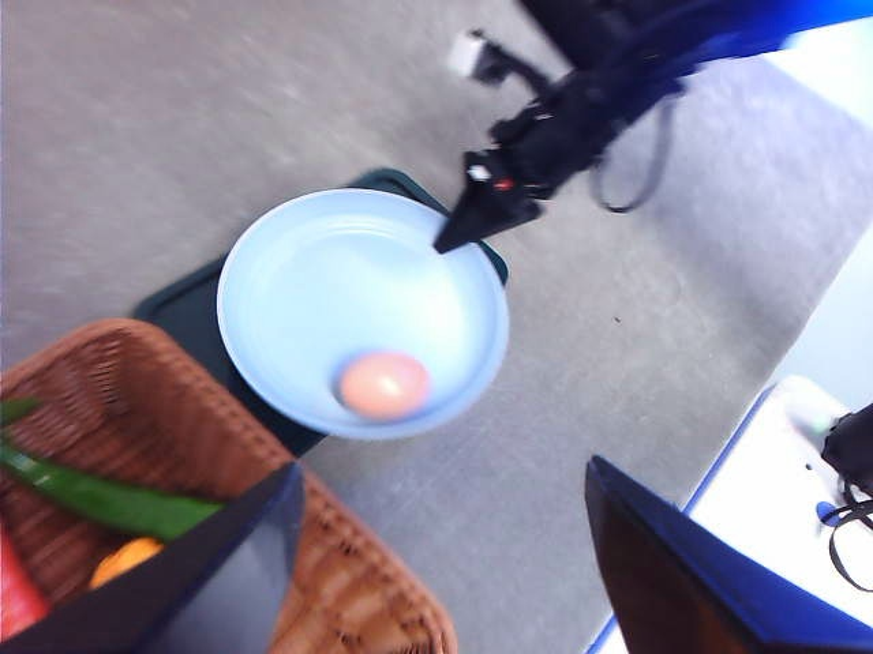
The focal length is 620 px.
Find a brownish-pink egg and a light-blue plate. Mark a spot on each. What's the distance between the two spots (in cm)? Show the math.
Brownish-pink egg: at (383, 384), depth: about 42.3 cm
Light-blue plate: at (337, 278), depth: about 49.6 cm
Offset across the image: about 9.1 cm
Depth offset = 49.6 - 42.3 = 7.3 cm
Straight-line distance = sqrt(offset across the image^2 + depth offset^2) = sqrt(9.1^2 + 7.3^2) = 11.7 cm
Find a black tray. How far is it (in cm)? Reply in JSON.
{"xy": [180, 309], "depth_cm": 46.5}
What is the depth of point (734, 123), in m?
0.751
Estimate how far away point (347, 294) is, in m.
0.490
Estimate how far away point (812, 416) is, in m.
0.537
